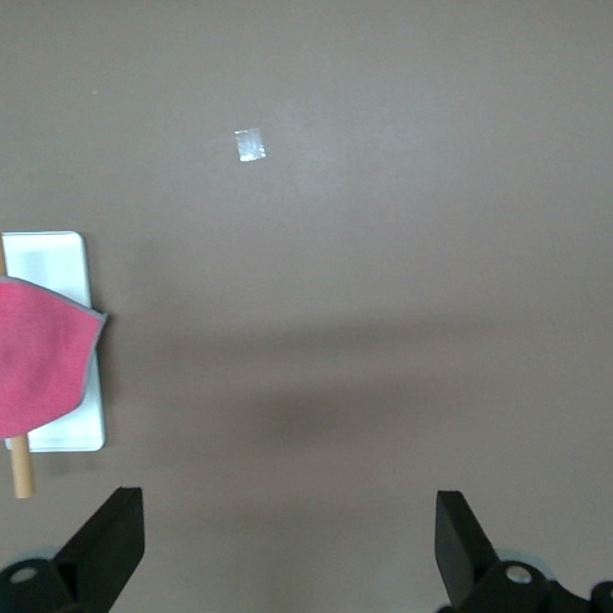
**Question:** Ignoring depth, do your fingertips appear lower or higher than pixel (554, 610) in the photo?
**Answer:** The fingertips are higher in the photo.

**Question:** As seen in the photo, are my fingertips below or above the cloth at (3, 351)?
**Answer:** The fingertips appear below the cloth at (3, 351) in the photo.

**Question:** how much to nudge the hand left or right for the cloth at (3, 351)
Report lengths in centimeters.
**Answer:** Should be 25.7 centimeters left.

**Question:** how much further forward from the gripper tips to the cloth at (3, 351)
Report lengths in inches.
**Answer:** The cloth at (3, 351) is 9.7 inches ahead.

